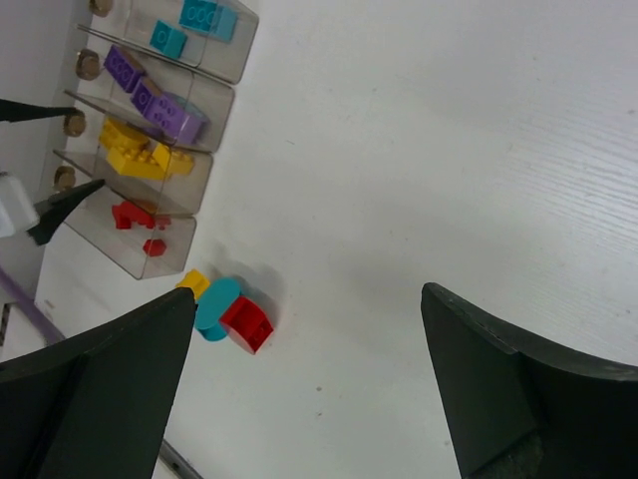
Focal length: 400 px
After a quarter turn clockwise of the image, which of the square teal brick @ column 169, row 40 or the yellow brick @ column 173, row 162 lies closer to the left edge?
the yellow brick
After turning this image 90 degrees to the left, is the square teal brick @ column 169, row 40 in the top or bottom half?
bottom
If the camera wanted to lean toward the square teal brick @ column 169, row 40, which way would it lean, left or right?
left
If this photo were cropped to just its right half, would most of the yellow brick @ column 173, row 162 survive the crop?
no
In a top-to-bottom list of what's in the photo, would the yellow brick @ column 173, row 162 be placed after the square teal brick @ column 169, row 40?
yes
